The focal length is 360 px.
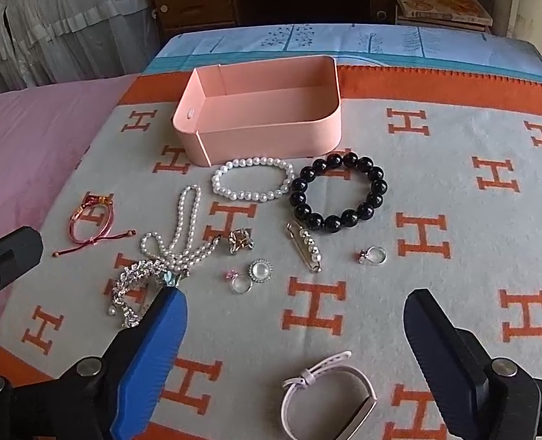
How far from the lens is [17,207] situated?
2.042ft

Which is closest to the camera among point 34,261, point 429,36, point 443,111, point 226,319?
point 34,261

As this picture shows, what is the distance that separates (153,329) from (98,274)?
27.6 centimetres

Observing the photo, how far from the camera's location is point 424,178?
32.6cm

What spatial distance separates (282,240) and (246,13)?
48.14 inches

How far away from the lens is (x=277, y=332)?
270mm

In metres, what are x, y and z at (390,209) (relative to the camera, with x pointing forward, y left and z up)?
(0.315, -0.108, 0.009)

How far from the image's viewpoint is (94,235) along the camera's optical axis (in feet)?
1.186

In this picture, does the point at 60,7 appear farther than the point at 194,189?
Yes

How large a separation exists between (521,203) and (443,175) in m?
0.086

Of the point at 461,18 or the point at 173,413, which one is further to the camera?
the point at 461,18

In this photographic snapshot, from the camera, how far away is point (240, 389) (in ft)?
0.817

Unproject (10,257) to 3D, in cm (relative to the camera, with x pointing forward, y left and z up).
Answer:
(12.5, 11.3, -1.7)

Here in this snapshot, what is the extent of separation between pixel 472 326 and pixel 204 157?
303 mm

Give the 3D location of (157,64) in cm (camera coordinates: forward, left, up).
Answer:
(56.2, 20.1, 26.6)

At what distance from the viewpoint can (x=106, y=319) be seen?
0.301 metres

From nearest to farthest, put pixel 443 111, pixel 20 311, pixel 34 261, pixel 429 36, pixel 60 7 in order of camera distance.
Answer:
pixel 34 261 → pixel 20 311 → pixel 443 111 → pixel 429 36 → pixel 60 7

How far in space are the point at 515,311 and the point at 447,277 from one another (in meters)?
0.067

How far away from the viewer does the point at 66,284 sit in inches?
13.01

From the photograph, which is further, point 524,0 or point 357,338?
point 524,0

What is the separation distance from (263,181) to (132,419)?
0.992 feet

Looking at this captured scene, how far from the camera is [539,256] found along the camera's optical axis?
0.836ft

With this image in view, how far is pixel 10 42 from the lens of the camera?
1.342 metres
